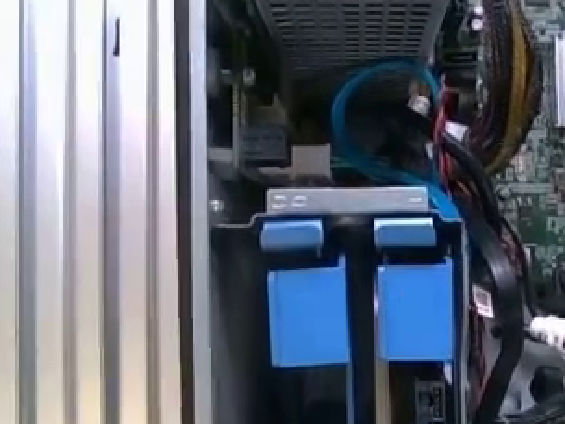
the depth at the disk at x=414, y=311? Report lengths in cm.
19.5 cm
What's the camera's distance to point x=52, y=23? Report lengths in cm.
37.6 cm
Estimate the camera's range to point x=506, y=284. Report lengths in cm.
22.7 cm
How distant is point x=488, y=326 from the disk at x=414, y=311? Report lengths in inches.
3.6 in
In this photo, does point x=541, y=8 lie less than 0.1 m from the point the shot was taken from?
No
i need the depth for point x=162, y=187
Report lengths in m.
0.365 m
